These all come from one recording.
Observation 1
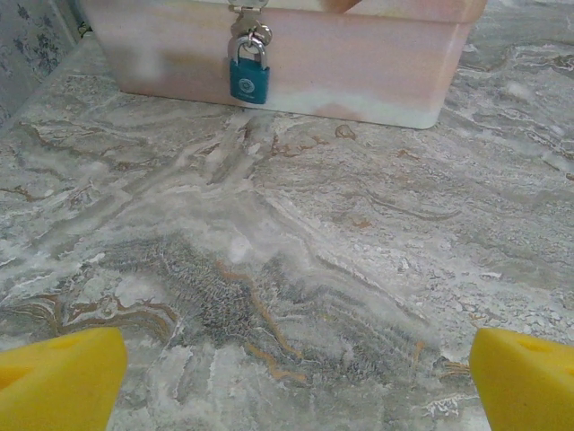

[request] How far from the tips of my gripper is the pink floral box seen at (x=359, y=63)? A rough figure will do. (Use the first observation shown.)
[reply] 18cm
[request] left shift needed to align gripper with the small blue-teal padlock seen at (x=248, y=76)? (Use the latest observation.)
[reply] yep
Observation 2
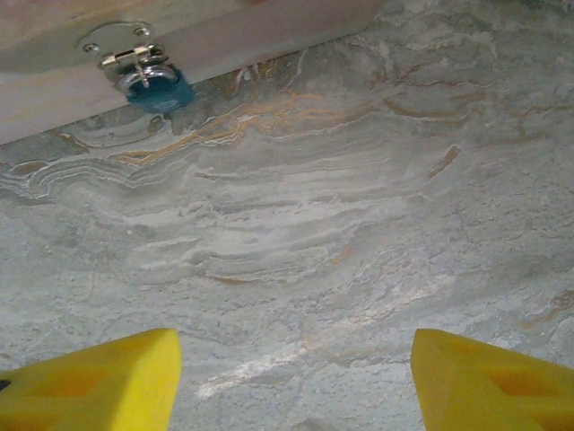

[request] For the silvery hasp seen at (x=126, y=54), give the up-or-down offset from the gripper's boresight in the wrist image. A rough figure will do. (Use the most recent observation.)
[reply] up by 7cm
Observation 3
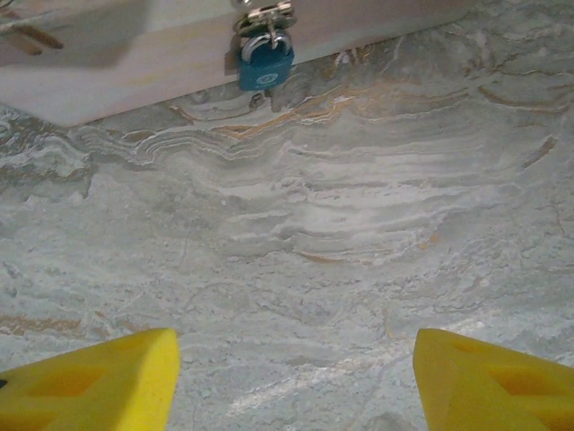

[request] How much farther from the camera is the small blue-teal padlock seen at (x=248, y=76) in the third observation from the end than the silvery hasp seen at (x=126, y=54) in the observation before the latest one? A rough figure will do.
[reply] 12cm
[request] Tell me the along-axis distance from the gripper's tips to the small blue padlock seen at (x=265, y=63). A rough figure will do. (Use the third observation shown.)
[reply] 9cm
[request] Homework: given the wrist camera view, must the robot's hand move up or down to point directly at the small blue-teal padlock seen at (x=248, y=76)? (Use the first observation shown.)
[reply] up
